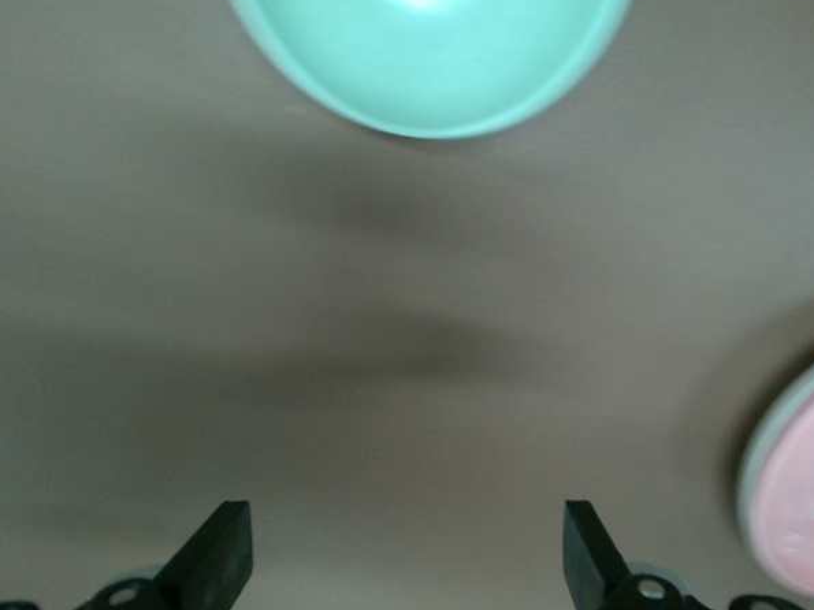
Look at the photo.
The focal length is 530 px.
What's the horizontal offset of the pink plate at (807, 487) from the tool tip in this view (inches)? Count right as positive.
9.2
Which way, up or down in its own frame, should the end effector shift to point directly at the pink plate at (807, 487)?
down
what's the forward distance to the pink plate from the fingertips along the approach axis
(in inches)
6.0
